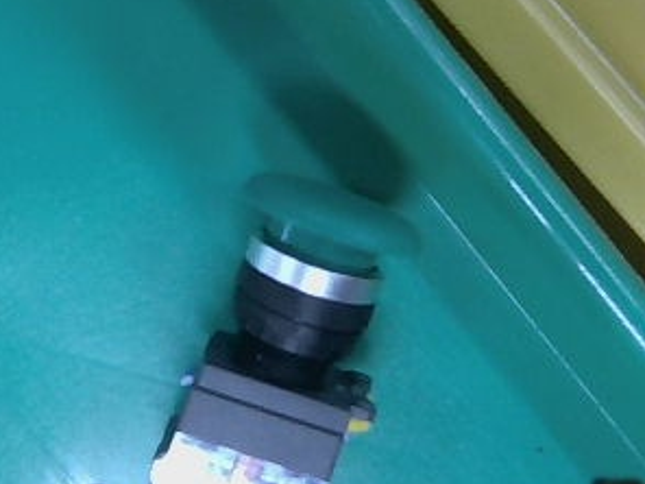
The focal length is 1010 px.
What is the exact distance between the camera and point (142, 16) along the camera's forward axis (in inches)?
8.89

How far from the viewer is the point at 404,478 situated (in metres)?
0.242

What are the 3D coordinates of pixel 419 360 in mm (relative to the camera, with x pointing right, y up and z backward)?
(22, -27, -238)

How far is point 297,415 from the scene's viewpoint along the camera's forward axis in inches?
8.18

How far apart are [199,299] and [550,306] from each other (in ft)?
0.260

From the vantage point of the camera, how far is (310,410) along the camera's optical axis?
20.8 centimetres

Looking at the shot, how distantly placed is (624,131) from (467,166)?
1.27 inches

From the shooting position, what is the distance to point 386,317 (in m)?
0.237

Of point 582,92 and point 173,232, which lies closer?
point 582,92

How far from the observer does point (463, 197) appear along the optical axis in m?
0.222

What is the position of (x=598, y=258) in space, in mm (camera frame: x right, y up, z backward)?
(57, -3, -211)

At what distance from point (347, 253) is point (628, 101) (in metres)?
0.067

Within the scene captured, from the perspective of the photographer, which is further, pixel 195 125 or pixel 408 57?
pixel 195 125

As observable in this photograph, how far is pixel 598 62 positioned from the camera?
21.0 cm

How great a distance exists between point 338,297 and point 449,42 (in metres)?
0.058

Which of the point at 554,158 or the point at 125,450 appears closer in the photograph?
the point at 554,158

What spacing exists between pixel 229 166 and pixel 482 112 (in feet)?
0.197

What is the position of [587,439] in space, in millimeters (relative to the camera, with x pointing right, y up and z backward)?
(61, -45, -240)

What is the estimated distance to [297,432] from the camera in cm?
20.7

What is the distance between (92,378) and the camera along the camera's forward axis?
0.237 metres
